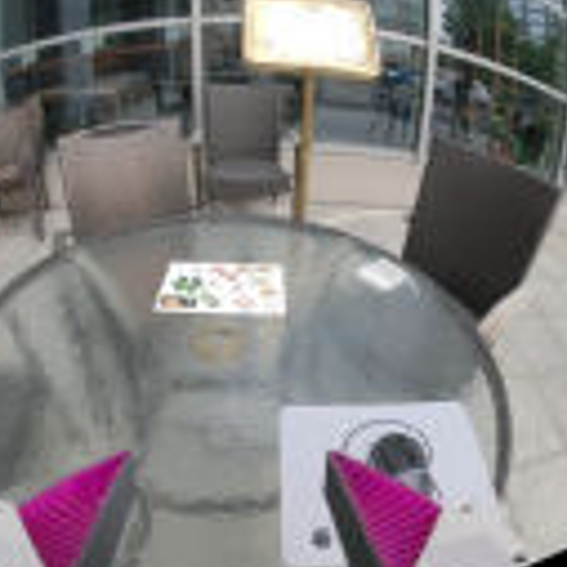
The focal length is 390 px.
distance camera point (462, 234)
1.23 m
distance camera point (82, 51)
2.37 m
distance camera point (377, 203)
3.13 m
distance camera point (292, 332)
0.60 m
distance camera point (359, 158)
3.00 m
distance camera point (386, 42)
2.57 m
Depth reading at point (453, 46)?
2.55 m
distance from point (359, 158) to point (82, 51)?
2.37 m
